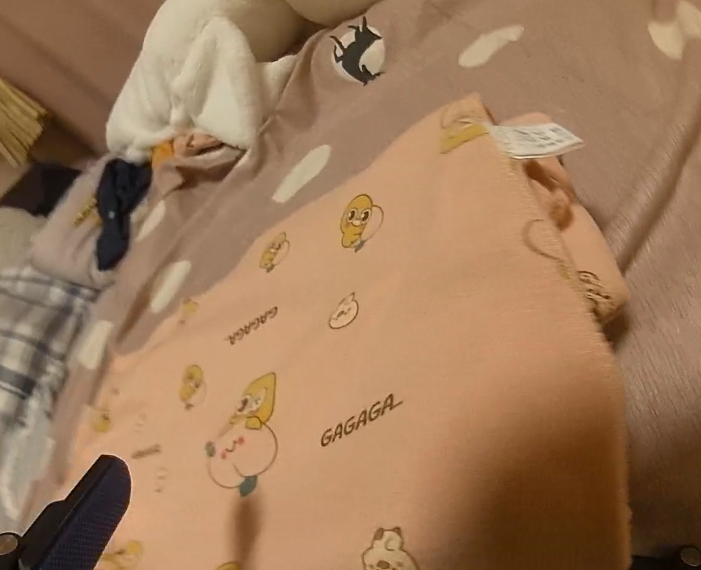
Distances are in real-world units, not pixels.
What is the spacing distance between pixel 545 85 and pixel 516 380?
19.8 cm

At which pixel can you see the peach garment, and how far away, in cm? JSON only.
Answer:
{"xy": [367, 365], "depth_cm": 10.6}

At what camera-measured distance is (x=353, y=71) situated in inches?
15.40

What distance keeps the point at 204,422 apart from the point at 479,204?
134 mm

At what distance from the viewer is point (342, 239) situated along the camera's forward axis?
0.514 feet

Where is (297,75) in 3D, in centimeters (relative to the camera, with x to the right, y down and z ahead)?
(-5.3, -24.1, 41.4)

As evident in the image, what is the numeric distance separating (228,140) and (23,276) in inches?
28.94

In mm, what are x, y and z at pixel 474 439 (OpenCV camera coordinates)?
(23, 27, 68)

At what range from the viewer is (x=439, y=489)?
0.220 feet

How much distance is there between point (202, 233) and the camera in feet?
1.43

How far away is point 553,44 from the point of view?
0.21 meters

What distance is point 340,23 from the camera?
1.367ft

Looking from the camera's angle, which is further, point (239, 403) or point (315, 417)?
point (239, 403)

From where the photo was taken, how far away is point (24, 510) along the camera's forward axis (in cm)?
33.5

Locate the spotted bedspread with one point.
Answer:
(628, 12)

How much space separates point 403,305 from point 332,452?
4.3 cm

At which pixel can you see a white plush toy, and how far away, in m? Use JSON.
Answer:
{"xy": [251, 19], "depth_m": 0.402}

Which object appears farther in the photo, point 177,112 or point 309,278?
point 177,112

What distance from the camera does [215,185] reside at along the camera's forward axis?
1.632 ft

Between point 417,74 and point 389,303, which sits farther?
point 417,74
